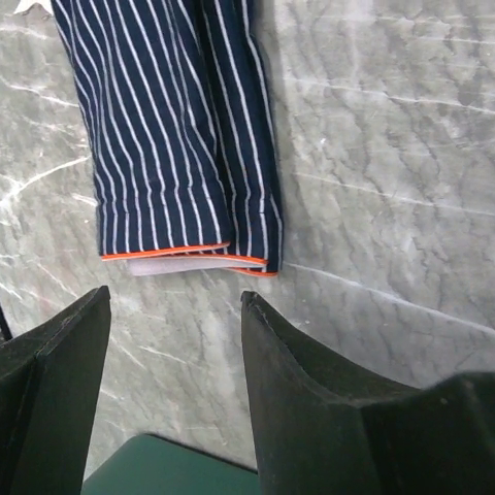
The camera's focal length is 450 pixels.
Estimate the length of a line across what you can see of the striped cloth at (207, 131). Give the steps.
Real size ≈ 7.8 cm
Opposite edges: (92, 148), (271, 122)
Size in the image = √((271 - 92)² + (148 - 122)²) = 181 px
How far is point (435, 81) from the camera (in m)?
0.147
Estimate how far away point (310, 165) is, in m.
0.177
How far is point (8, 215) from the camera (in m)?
0.281
